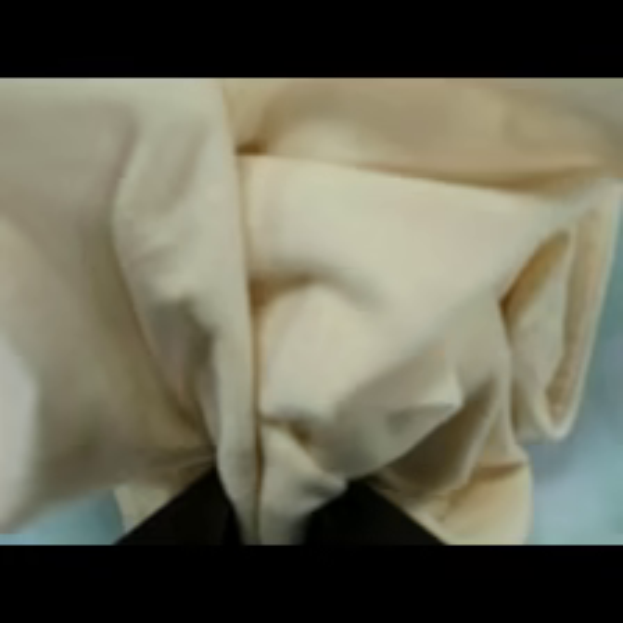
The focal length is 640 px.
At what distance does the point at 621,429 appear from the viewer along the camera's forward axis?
6.52 inches

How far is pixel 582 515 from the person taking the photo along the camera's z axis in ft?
0.56

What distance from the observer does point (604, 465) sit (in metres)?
0.17

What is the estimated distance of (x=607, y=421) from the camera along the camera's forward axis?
0.547 ft

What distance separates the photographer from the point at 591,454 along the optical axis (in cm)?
16.9
